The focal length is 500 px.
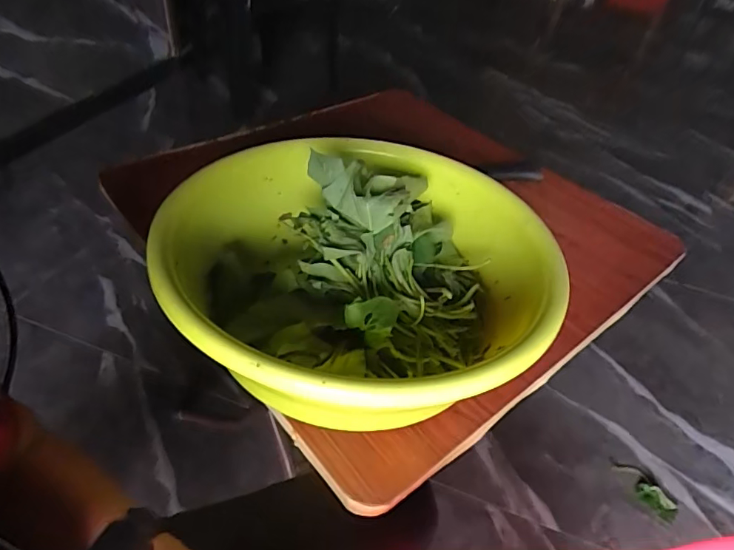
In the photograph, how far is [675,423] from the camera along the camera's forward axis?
3.401 feet

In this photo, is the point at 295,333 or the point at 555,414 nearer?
the point at 295,333

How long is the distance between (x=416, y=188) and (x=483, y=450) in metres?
0.588

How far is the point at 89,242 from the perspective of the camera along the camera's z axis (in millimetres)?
1369

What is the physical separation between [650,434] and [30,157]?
1.934 meters

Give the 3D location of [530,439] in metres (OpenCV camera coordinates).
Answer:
(0.311, 0.315, 0.961)

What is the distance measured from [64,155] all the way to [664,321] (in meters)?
1.839

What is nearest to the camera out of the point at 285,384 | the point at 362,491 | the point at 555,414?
the point at 285,384

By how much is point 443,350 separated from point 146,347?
981 millimetres

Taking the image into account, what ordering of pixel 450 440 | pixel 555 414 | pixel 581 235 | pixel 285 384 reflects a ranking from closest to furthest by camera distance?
1. pixel 285 384
2. pixel 450 440
3. pixel 581 235
4. pixel 555 414

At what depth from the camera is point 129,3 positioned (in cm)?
225.1

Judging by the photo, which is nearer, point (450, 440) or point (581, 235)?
point (450, 440)

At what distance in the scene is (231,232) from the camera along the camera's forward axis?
1.739ft

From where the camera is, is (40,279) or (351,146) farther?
(40,279)

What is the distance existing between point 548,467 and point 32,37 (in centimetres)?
229.9

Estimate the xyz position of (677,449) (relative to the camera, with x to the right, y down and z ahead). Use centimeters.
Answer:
(61.5, 34.7, 100.0)

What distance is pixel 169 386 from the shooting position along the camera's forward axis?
1019 mm

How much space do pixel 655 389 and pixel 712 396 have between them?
124mm

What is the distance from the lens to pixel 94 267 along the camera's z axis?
1.306 meters

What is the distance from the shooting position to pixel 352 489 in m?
0.389

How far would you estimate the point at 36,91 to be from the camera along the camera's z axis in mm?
1855

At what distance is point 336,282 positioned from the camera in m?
0.469

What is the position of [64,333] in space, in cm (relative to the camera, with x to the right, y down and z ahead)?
(-65.7, 12.8, 108.1)
